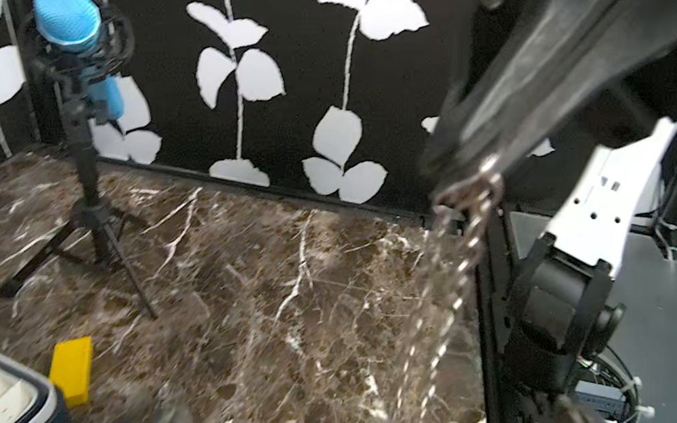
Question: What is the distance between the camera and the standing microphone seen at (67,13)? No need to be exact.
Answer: 0.41 metres.

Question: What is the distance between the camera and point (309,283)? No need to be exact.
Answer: 0.56 metres.

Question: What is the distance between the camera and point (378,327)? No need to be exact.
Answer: 0.51 metres.

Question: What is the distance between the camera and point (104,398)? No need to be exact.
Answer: 0.43 metres.

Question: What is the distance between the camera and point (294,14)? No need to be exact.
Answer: 0.65 metres.

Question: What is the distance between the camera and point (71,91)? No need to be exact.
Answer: 0.44 metres.

